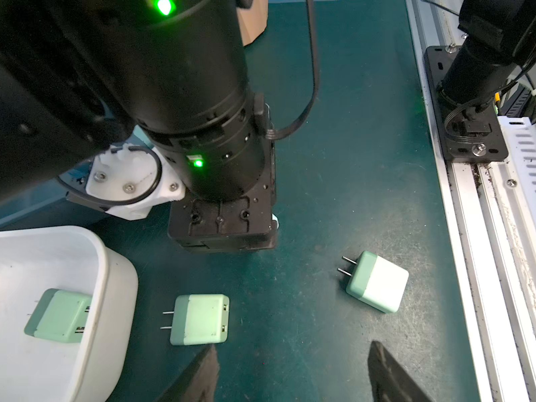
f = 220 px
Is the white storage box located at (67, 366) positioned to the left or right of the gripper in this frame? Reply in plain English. I'd say left.
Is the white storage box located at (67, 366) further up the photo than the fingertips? No.
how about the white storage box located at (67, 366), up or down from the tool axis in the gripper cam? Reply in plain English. Down, toward the white storage box located at (67, 366).
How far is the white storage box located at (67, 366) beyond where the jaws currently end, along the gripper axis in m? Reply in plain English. 0.068 metres in the pointing direction.
